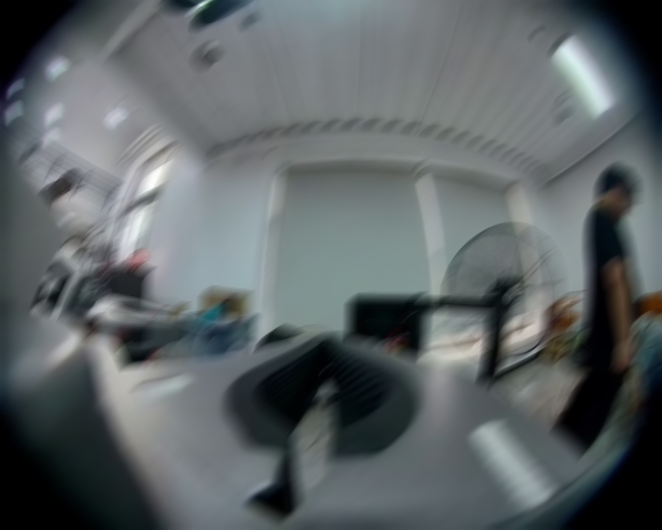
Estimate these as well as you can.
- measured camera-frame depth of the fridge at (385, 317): 0.93 m
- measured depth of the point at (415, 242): 1.59 m
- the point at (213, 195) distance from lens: 1.76 m
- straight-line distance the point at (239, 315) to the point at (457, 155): 3.35 m
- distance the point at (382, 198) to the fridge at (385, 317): 1.38 m
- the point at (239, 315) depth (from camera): 1.42 m
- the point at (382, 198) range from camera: 1.72 m
